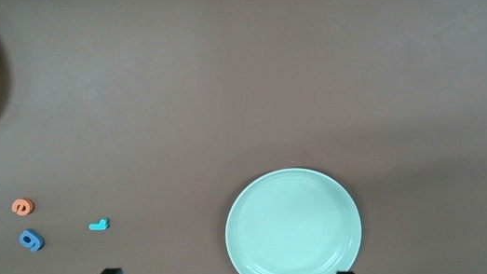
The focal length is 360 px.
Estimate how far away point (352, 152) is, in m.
0.53
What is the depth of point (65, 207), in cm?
53.7
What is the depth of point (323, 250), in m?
0.55
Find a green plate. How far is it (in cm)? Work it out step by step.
Pixel: (294, 226)
Opposite edges: (225, 233), (360, 233)
Apparent size = 360 - 225 = 135 px
Actual size ~ 19.7 cm
Depth = focal length * actual size / apparent size = 360 * 19.7 / 135 = 52.5 cm
